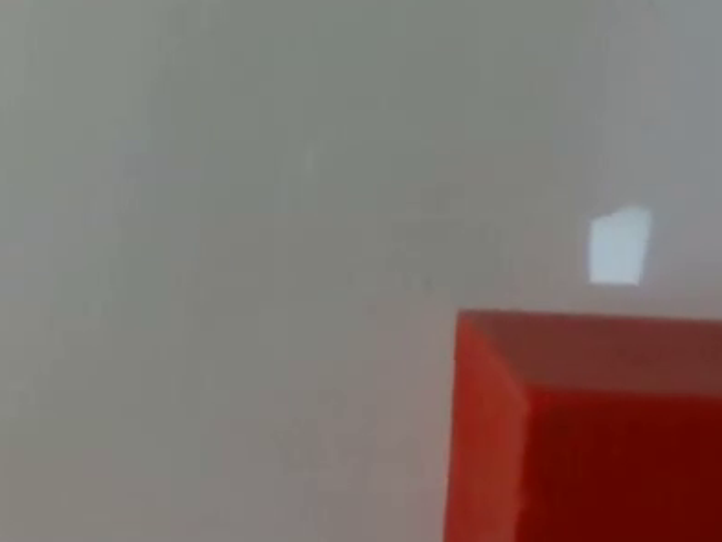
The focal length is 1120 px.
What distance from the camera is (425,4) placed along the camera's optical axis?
0.15m

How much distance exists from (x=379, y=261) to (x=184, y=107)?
34 mm

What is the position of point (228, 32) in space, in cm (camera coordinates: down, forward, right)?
(-3.2, 15.2, -1.8)

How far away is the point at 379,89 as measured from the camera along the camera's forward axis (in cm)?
15.2

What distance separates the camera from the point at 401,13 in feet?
0.50

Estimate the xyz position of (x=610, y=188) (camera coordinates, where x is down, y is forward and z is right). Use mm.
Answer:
(-11, 153, 33)

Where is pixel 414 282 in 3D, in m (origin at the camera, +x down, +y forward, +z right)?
(0.002, 0.154, 0.007)

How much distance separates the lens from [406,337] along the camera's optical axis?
0.15m

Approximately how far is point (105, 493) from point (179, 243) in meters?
0.04

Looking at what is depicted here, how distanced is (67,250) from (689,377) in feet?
0.28

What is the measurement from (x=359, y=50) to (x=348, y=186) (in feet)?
0.06

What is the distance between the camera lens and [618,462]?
0.10m

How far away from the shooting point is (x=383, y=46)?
0.498 feet

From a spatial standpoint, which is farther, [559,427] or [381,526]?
[381,526]

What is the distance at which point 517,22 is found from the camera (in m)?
0.15

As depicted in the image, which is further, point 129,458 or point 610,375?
point 129,458

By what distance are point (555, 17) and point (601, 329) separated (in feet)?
0.14

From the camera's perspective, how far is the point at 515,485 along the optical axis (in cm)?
10.3

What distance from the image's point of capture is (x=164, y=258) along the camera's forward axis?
0.504ft

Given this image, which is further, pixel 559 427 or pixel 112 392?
pixel 112 392

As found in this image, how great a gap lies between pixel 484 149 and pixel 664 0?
0.03 meters
